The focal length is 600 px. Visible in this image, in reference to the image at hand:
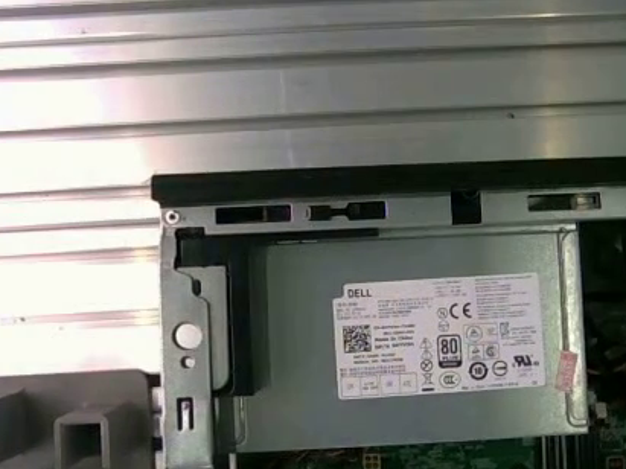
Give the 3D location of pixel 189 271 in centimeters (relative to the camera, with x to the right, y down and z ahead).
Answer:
(-4.2, 1.3, 21.2)

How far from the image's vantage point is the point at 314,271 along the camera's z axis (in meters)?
0.22

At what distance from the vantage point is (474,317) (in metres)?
0.22

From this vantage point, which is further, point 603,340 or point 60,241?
point 60,241

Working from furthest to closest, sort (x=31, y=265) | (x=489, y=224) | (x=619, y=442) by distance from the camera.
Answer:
(x=31, y=265) → (x=619, y=442) → (x=489, y=224)

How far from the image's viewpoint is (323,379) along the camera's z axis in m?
0.22

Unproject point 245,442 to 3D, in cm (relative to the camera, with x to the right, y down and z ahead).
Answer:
(-2.4, 7.6, 21.8)

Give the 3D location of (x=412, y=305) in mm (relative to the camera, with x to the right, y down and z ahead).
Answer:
(37, 26, 220)

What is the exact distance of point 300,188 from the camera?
0.705 feet

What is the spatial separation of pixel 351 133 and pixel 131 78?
0.475 feet

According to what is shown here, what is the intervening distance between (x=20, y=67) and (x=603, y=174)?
1.177 ft

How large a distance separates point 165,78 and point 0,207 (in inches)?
5.23

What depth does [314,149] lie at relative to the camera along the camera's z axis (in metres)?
0.39

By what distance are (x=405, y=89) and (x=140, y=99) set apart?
0.557 ft

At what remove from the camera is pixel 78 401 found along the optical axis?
1.234ft

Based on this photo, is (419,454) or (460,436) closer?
(460,436)

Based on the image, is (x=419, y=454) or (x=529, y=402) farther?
(x=419, y=454)

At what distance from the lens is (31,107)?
40.0 centimetres

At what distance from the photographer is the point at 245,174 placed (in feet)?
0.71

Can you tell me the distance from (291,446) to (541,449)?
20.0cm

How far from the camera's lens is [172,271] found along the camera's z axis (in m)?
0.21

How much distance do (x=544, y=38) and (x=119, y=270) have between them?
1.022ft

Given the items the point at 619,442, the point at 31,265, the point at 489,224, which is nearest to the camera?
the point at 489,224
